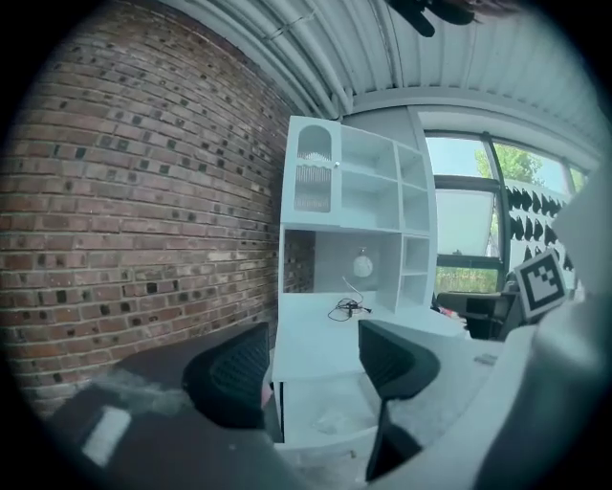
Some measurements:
Prompt: Straight-line distance, pixel (421, 140) to pixel (185, 273), in millimetres? No need to be exact. Tell me briefly.
Response: Just about 1962 millimetres.

Prompt: Compute the depth of pixel (185, 273) in camera coordinates. (Unit: millimetres) No need to be exact. Answer in a sentence.
Response: It's roughly 489 millimetres from the lens.

Prompt: What's the range from the camera to pixel (274, 330), in millimetres? No need to be exact. Tell me briefly.
Response: Roughly 987 millimetres from the viewpoint.

Prompt: For pixel (295, 273) and pixel (264, 216), whose distance to the camera is larger? Tell me briefly.
Response: pixel (295, 273)

Prompt: Give the depth of pixel (430, 316) relative to the camera. (Unit: millimetres) No need to be exact. Tell me briefly.
Response: Maybe 673 millimetres.

Prompt: Is distance camera to pixel (365, 127) smaller than 2000 millimetres? (yes/no)
Response: yes

